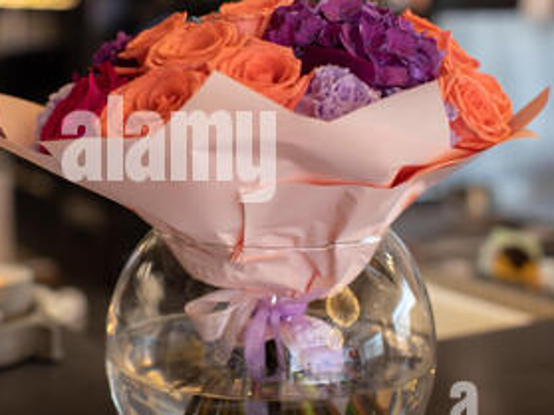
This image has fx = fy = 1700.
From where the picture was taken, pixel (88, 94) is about 0.979 meters away.
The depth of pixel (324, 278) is 1.004 meters.
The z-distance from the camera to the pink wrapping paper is 0.972 meters.
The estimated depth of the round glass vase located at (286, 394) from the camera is 1.005 meters.
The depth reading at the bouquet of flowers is 0.942 meters.
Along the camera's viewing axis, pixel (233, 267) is 0.998 meters out.
